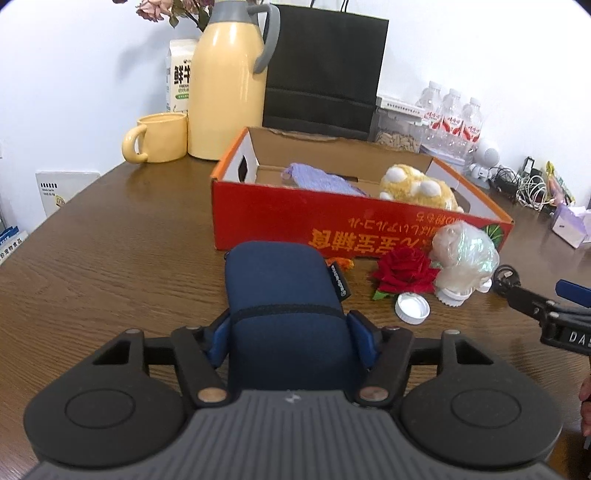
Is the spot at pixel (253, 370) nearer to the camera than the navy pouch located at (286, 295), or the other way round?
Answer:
The spot at pixel (253, 370)
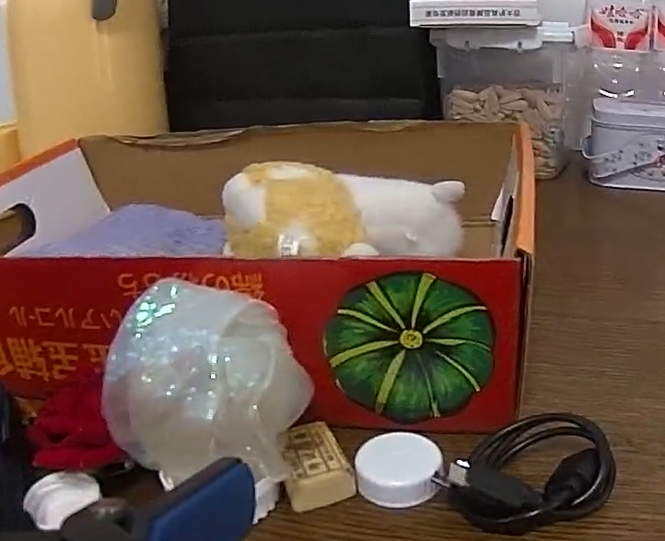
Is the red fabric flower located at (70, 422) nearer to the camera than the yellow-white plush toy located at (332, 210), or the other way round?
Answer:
The red fabric flower
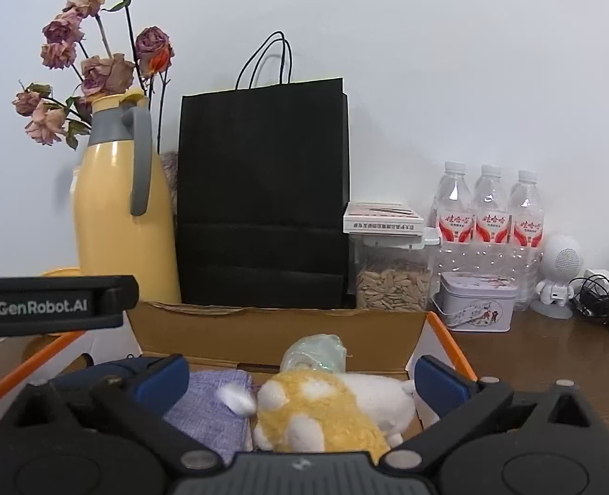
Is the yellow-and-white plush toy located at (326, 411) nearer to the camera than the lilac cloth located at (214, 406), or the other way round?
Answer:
The yellow-and-white plush toy
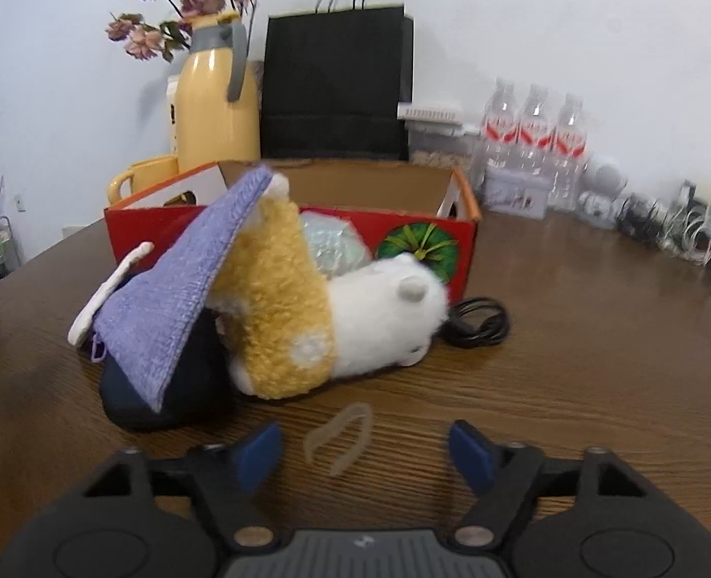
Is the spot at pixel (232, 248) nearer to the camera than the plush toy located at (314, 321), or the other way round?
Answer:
The spot at pixel (232, 248)
